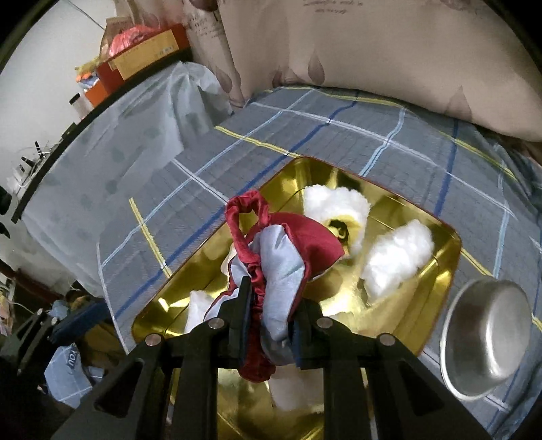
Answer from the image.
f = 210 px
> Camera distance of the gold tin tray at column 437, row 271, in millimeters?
146 millimeters
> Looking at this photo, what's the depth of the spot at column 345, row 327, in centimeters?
7.6 centimeters
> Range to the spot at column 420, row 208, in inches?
5.4 inches
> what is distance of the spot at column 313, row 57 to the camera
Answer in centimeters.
31.5 centimeters
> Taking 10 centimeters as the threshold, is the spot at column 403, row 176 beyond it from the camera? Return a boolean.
true
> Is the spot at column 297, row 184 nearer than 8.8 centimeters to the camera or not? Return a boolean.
false
